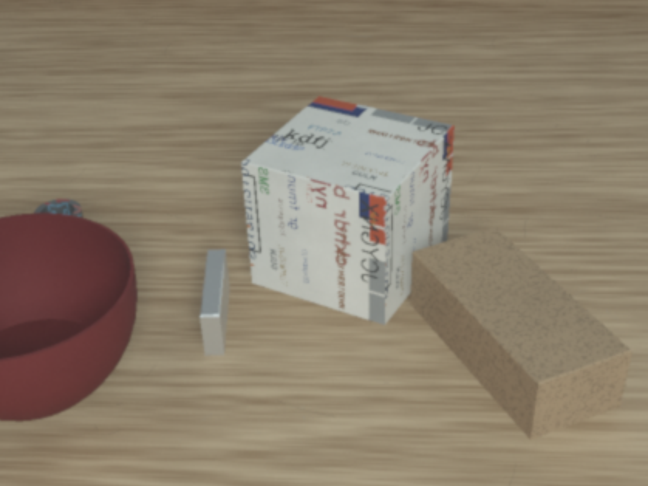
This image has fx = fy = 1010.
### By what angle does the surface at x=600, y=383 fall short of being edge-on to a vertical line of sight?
0 deg.

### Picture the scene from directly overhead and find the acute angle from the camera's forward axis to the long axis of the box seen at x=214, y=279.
0 deg.

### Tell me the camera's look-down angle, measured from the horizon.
34 deg.

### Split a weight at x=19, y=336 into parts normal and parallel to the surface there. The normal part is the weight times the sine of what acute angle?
90 deg.

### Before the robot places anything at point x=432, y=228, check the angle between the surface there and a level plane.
90 deg.

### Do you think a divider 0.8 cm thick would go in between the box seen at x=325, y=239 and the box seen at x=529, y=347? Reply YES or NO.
NO.

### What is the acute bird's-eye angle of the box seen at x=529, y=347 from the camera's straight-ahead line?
24 deg.

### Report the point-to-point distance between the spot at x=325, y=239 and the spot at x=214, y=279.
7.3 cm.

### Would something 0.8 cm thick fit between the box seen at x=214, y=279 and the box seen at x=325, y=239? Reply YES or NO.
YES.

